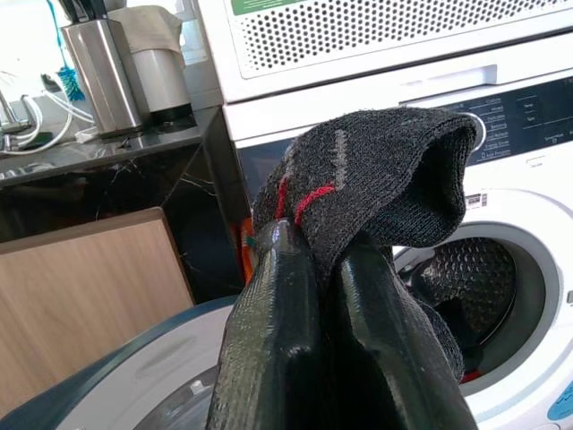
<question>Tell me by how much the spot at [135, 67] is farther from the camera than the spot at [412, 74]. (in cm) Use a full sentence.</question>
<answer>The depth of the spot at [135, 67] exceeds that of the spot at [412, 74] by 38.1 centimeters.</answer>
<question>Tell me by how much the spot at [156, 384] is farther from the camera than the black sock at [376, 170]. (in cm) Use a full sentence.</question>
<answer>The depth of the spot at [156, 384] exceeds that of the black sock at [376, 170] by 25.6 centimeters.</answer>
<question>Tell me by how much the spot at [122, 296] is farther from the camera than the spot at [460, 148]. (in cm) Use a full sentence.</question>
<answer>The depth of the spot at [122, 296] exceeds that of the spot at [460, 148] by 55.5 centimeters.</answer>
